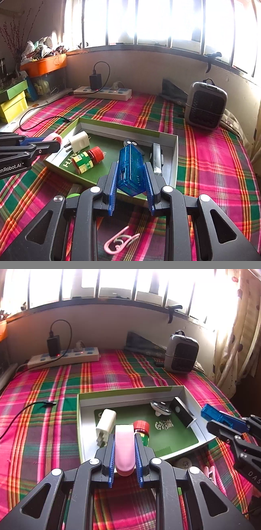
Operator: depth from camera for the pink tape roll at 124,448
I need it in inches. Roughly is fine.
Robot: 4 inches
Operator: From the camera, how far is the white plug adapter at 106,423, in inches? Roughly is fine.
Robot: 7 inches
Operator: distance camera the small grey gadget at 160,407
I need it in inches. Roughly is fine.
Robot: 9 inches
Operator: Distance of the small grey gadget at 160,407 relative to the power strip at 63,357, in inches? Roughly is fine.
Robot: 13 inches
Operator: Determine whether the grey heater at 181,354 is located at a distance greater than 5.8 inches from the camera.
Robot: yes
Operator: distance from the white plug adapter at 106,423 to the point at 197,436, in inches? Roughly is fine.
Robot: 7 inches
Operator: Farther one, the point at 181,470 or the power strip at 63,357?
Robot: the power strip at 63,357
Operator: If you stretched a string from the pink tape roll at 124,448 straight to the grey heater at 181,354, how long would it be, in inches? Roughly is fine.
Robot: 14 inches
